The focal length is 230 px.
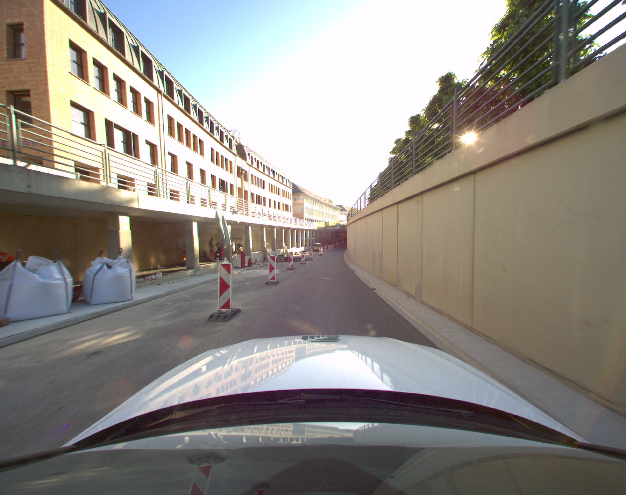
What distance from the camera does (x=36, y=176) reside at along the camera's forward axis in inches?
195

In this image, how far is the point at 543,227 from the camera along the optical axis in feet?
8.56

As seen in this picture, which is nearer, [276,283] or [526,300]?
[526,300]

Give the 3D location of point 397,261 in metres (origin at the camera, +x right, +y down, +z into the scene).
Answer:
(2.68, 0.53, 7.87)

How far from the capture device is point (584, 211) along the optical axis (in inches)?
87.6

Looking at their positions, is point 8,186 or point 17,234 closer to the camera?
point 8,186

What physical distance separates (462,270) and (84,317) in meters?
7.88

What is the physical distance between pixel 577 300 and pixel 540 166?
4.76 ft

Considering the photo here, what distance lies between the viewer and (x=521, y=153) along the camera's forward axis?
289cm

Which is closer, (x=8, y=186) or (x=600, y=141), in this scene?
(x=600, y=141)

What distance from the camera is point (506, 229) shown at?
10.3ft

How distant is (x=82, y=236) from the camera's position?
10184 millimetres

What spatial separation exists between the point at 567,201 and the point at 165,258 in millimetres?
18133

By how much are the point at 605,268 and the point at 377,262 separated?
8.71 metres

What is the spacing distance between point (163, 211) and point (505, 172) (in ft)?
33.9

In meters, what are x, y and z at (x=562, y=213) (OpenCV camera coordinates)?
(2.53, -0.34, 2.41)

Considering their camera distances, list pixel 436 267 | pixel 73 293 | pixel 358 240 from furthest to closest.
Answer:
pixel 358 240 > pixel 73 293 > pixel 436 267

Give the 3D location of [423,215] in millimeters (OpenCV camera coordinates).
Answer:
(2590, -739, 5742)

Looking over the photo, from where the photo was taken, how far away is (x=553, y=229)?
2507mm

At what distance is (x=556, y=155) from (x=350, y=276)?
966 cm

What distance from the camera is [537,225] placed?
2706 mm

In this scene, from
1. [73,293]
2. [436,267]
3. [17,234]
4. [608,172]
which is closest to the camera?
[608,172]

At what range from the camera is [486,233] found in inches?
139
